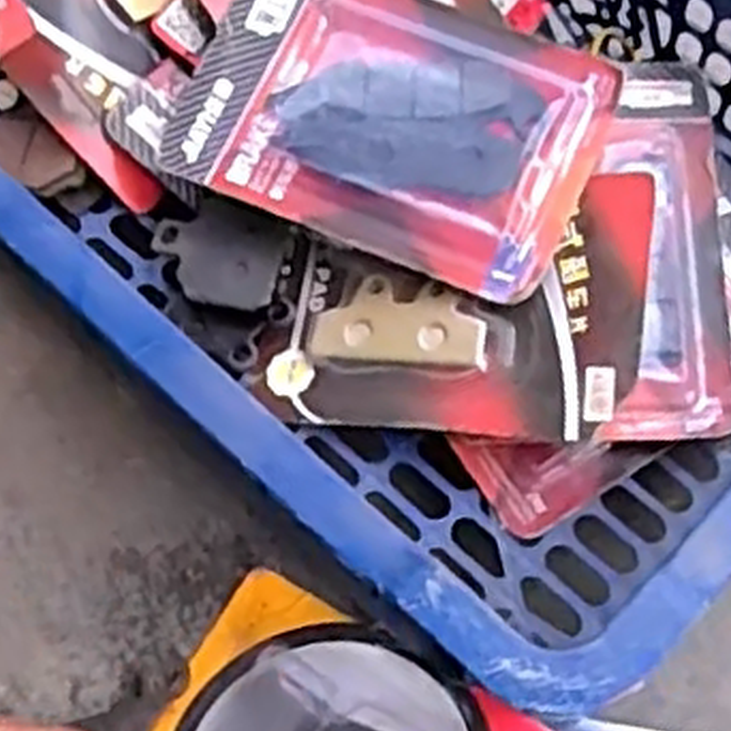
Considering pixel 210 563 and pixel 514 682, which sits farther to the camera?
pixel 210 563

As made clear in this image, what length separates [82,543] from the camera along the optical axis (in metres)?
0.493

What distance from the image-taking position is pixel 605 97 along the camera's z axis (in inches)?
18.33

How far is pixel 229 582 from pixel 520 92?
222mm

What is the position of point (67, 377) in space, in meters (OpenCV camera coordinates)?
(-0.128, 0.005, 0.532)

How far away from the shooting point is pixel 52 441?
518 mm

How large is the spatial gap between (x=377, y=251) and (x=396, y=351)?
0.039 m

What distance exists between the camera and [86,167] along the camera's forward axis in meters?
0.510

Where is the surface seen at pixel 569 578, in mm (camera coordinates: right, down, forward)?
(74, 77, 442)

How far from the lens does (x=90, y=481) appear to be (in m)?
0.508

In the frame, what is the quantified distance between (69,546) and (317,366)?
124 millimetres

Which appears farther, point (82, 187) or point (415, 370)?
point (82, 187)

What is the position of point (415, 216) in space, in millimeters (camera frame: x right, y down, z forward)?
(19, -55, 451)

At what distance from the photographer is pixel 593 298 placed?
0.441 meters

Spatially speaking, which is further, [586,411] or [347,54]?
[347,54]

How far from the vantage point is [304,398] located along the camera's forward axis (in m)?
0.468

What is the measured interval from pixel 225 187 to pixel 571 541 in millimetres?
187

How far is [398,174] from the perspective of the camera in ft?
1.492

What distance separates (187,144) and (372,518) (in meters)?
0.184

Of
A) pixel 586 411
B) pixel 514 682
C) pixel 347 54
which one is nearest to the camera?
pixel 514 682

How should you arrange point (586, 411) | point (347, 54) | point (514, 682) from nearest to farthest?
point (514, 682), point (586, 411), point (347, 54)

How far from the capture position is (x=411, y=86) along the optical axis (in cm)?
46.3

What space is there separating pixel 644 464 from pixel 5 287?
0.946 feet
